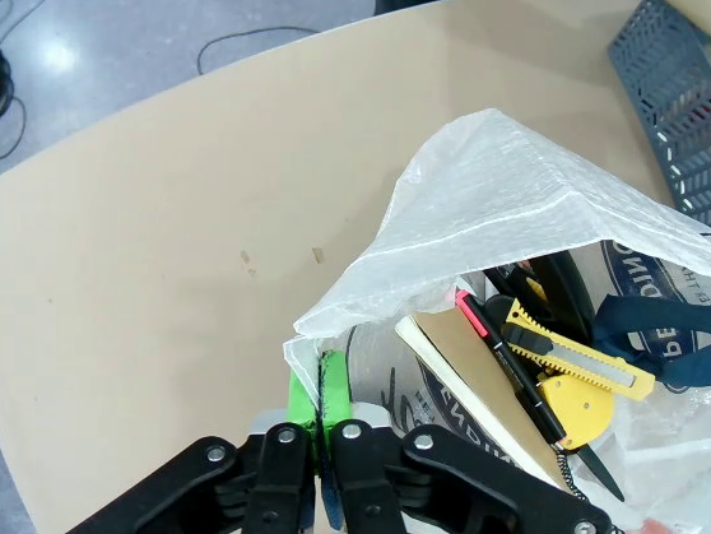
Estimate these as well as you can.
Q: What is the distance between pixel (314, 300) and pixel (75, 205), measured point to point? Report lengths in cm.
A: ~23.7 cm
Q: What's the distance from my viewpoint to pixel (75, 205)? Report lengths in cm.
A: ~36.4 cm
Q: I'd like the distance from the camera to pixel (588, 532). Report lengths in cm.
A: ~7.2 cm
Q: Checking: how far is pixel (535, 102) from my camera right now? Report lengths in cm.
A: ~38.4 cm
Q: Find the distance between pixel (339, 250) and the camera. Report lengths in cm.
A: ~36.7 cm
